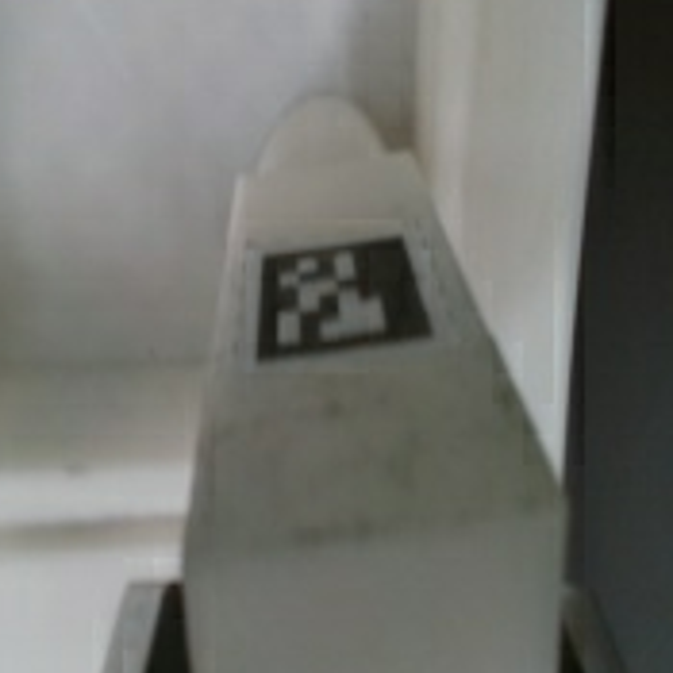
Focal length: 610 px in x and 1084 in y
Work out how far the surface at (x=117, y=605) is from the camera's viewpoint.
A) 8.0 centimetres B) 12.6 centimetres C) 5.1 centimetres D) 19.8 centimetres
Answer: B) 12.6 centimetres
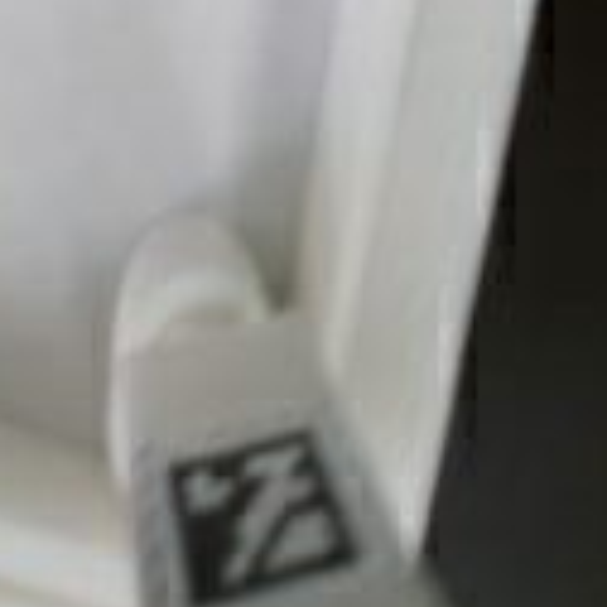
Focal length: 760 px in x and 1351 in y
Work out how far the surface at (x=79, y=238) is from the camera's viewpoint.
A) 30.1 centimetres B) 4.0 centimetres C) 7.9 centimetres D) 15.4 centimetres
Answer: D) 15.4 centimetres
